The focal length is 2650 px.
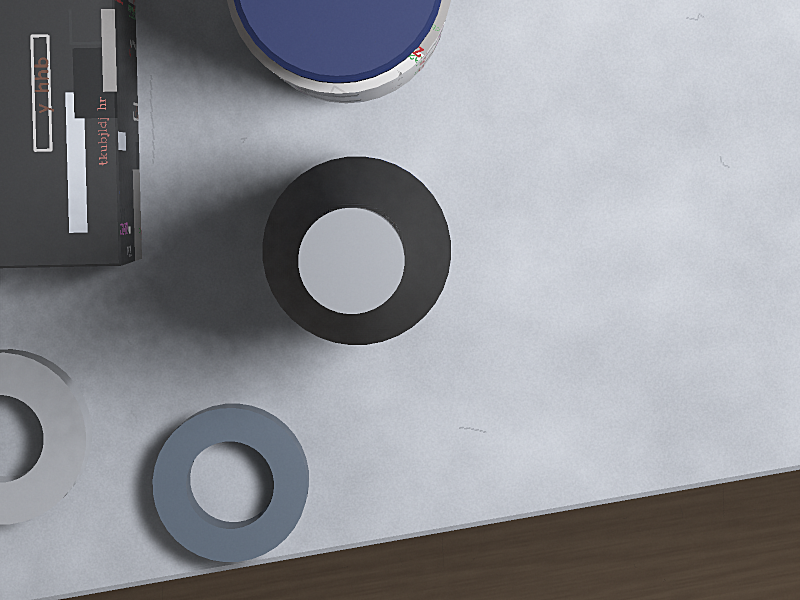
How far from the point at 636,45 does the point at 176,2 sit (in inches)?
6.68

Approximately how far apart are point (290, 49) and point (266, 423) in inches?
7.28

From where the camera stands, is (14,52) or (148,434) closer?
(14,52)

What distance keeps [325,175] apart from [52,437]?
192 millimetres

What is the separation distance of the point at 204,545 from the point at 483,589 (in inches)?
33.24

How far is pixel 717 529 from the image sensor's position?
1791 millimetres

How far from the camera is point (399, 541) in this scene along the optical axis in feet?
5.88

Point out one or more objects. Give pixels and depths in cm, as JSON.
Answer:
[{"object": "bottle", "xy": [356, 250], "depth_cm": 74.8}]

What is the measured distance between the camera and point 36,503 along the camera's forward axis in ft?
3.17

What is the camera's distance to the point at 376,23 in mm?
826

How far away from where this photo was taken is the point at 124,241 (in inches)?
36.15

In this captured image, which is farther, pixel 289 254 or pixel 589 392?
pixel 589 392

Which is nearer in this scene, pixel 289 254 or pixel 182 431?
pixel 289 254

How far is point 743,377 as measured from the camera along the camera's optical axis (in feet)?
3.22

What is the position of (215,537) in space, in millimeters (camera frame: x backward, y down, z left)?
(-965, 86, 67)

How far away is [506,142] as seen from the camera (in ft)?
3.21

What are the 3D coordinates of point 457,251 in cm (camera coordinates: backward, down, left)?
(-97.9, -1.8, -2.1)

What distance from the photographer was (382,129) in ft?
3.21
